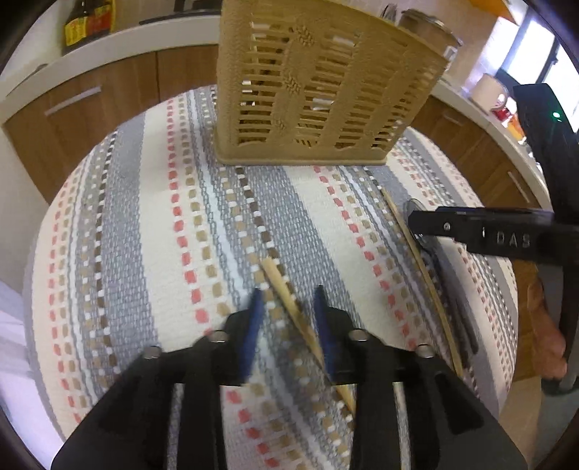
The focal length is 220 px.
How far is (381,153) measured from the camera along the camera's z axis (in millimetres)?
212

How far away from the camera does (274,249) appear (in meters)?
0.150

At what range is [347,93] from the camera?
0.446ft

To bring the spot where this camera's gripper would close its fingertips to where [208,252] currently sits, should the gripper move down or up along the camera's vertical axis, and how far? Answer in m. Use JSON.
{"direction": "up", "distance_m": 0.026}

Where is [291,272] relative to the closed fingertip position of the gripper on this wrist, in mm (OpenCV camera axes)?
(2, -13, 15)

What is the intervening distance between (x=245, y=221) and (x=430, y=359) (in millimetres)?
139

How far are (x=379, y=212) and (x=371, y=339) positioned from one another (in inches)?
5.46

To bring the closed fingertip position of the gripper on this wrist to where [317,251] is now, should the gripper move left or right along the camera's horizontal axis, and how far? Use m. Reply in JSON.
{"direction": "right", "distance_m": 0.021}

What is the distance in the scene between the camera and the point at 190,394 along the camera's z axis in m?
0.050

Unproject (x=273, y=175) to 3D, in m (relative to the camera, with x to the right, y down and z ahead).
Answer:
(-0.014, -0.054, 0.183)

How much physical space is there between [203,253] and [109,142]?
181 millimetres

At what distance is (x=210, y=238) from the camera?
144mm

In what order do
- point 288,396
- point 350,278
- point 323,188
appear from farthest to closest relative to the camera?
point 323,188 → point 350,278 → point 288,396

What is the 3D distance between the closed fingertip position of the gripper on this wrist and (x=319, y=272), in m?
0.030

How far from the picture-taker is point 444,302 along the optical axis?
0.159 meters

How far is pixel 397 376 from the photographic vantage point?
0.216 ft

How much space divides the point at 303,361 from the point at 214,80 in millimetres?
410

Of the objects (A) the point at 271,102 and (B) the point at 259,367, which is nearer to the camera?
(B) the point at 259,367

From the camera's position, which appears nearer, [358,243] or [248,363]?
[248,363]

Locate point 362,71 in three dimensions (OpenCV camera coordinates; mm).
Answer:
(52, -119, 118)

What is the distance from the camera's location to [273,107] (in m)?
0.139

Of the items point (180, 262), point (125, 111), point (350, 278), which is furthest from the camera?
point (125, 111)

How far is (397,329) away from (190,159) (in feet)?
0.714

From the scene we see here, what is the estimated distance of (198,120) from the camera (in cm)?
20.2

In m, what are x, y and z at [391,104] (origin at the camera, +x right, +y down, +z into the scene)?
(0.087, -0.116, 0.151)

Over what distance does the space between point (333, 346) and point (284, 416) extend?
0.219ft
